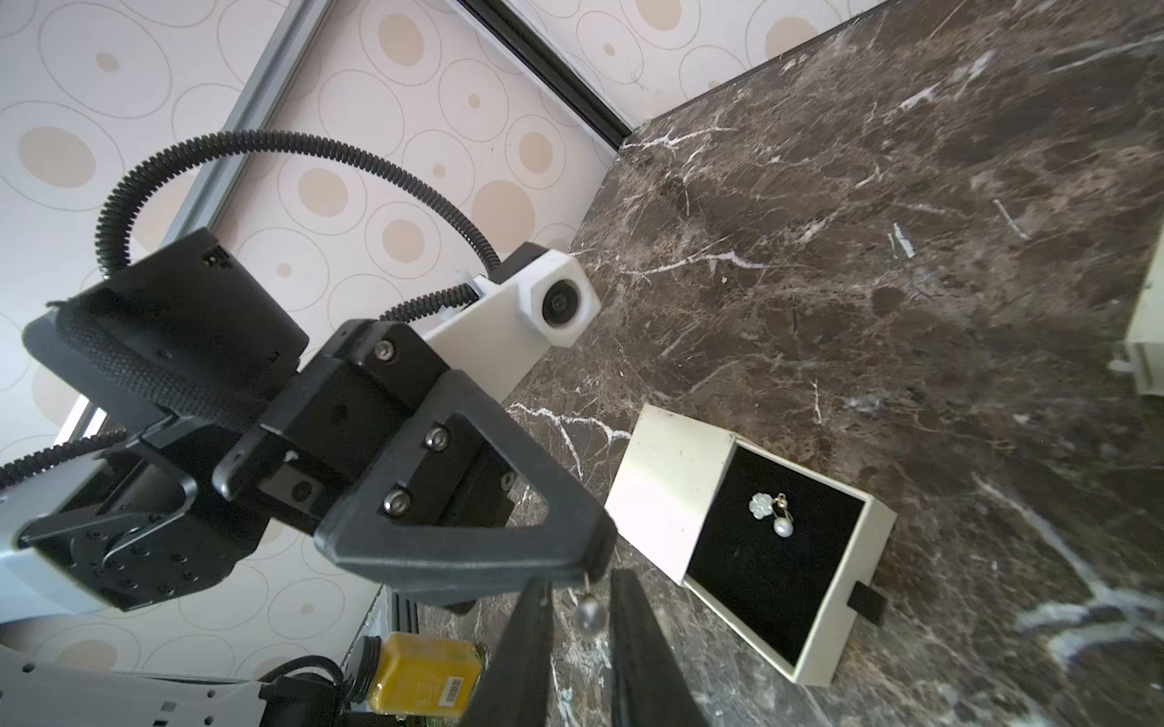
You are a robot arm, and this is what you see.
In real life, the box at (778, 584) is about 5.4 inches long.
